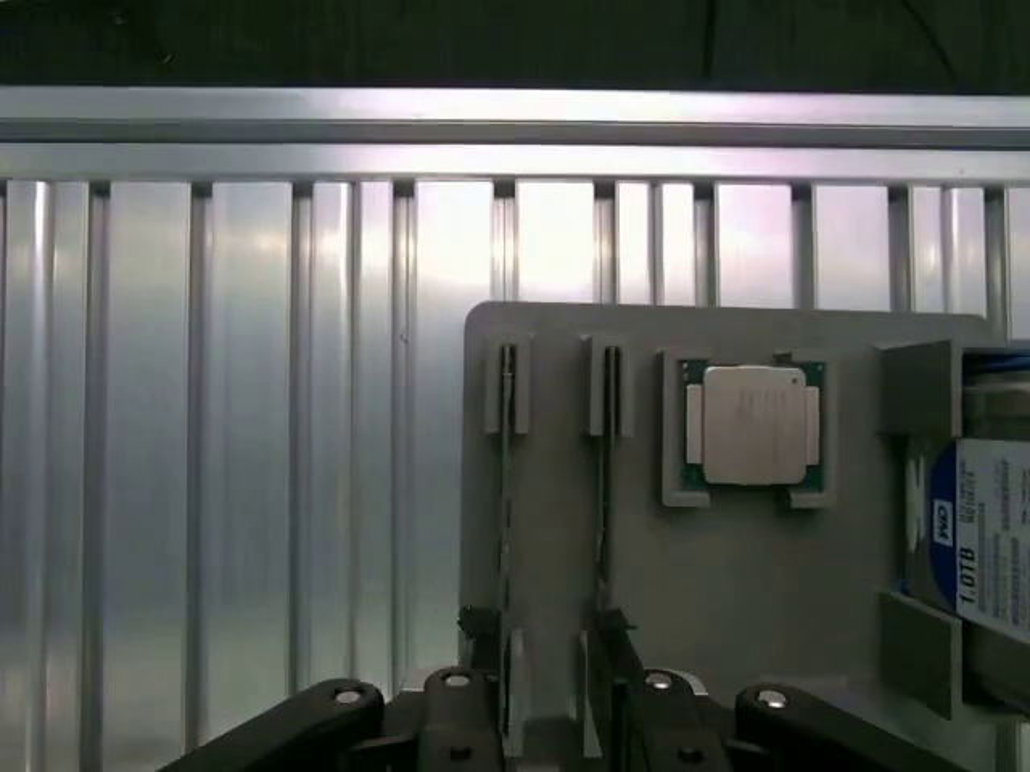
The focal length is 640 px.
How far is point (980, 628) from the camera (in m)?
0.199
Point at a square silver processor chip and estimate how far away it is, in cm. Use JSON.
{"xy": [750, 422], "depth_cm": 22.9}
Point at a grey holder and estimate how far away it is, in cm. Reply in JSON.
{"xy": [725, 594], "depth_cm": 23.9}
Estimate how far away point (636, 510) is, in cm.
23.9
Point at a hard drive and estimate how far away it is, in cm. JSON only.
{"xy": [972, 549], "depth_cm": 20.2}
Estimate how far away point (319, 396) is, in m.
0.245
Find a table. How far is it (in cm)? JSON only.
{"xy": [242, 451], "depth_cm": 24.3}
